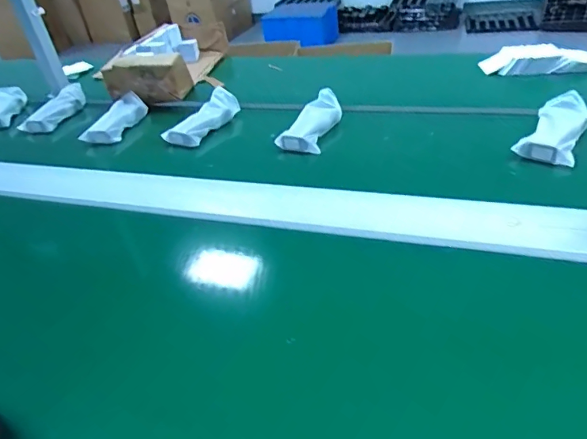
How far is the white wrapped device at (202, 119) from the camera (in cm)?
108.3
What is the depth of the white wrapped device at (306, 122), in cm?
100.3
